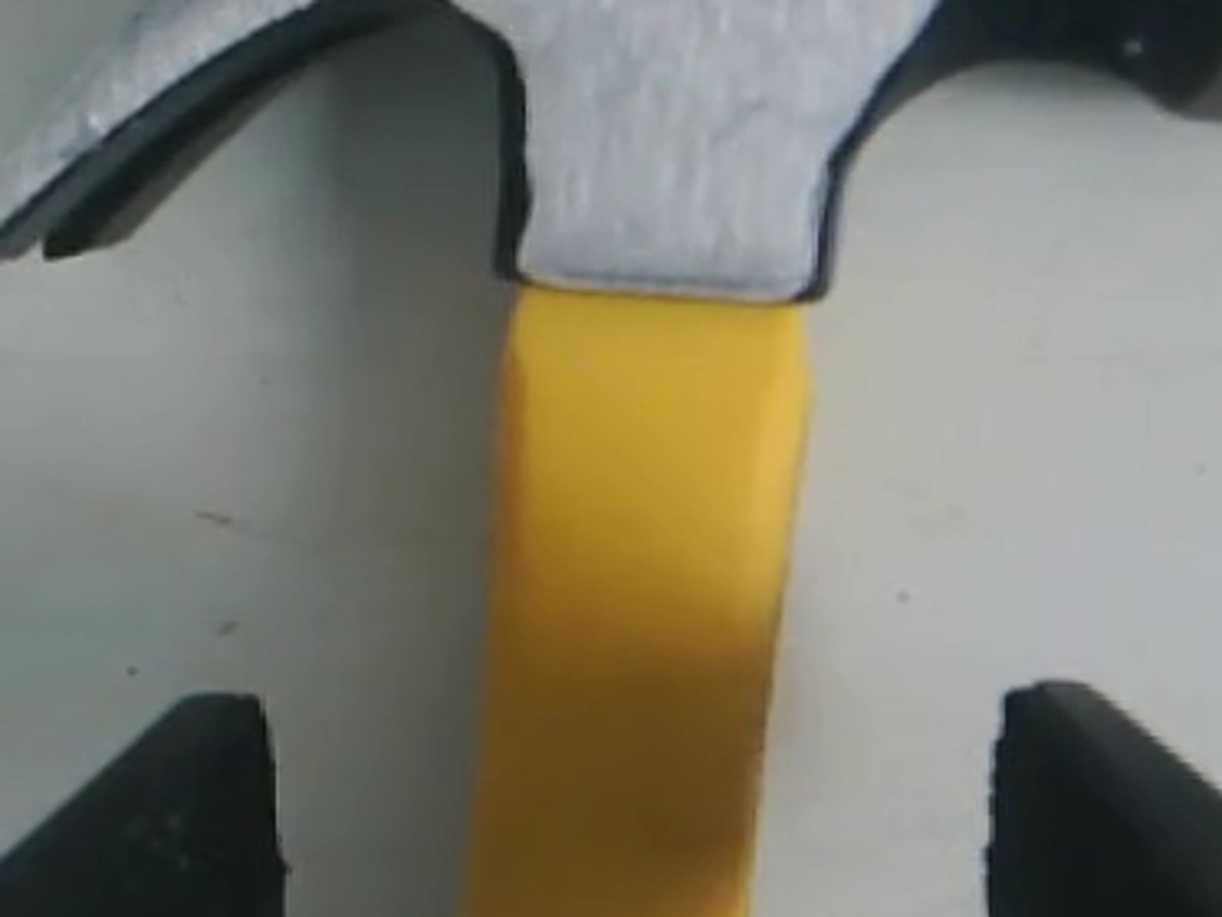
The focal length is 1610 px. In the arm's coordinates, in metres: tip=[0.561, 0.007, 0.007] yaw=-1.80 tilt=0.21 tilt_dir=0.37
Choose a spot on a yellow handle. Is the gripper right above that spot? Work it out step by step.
Yellow handle: at (625, 721)
Spot straight below the gripper: (644, 792)
Gap right in the picture ≈ -0.002 m
Gap up in the picture ≈ 0.006 m
Picture right, in the arm's axes = (cos(yaw), sin(yaw)) = (cos(-1.80), sin(-1.80)) = (-0.227, -0.974)
Picture up, in the arm's axes = (-sin(yaw), cos(yaw)) = (0.974, -0.227)
Move = gap right × picture right + gap up × picture up = -0.002 × (-0.227, -0.974) + 0.006 × (0.974, -0.227) = (0.006, 0.001) m
New position = tip + move = (0.561, 0.007) + (0.006, 0.001) = (0.567, 0.008) m
Distance to move = √(0.006² + 0.001²) = 0.006 m
Lined up (within 0.02 m)? 0.006 < 0.02, so yes
